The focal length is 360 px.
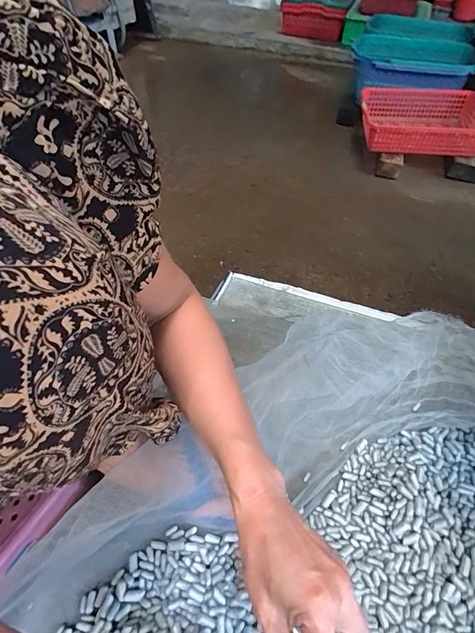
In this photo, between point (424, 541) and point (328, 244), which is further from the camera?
point (328, 244)

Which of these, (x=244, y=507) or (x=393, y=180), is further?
(x=393, y=180)

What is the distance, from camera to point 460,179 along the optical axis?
4.158 feet

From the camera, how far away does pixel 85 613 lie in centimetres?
37.4

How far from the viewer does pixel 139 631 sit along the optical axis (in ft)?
1.15

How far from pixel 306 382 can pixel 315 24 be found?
2.31 m

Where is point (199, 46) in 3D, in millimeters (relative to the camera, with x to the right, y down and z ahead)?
(-194, -1408, 1964)

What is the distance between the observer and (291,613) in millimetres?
222

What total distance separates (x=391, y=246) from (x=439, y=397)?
602mm

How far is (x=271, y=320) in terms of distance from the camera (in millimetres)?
644

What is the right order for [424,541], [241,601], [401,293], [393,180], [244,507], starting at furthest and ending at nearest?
[393,180] → [401,293] → [424,541] → [241,601] → [244,507]

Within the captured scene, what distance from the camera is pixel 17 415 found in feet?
0.41

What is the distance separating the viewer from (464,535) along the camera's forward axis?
1.298 feet

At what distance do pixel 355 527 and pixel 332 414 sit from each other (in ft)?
0.46

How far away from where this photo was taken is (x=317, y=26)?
6.691 ft

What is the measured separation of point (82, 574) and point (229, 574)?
0.17 meters

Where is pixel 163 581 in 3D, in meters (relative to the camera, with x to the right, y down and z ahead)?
(-0.081, 0.293, 0.389)

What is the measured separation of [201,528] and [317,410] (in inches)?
8.23

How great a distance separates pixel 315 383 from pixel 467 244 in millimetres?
872

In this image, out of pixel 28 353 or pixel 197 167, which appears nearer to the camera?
pixel 28 353

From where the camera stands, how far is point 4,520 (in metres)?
0.43

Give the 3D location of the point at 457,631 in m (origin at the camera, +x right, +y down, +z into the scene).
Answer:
(0.226, 0.325, 0.350)

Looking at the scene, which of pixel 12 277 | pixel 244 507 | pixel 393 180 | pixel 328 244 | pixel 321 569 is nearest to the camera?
pixel 12 277
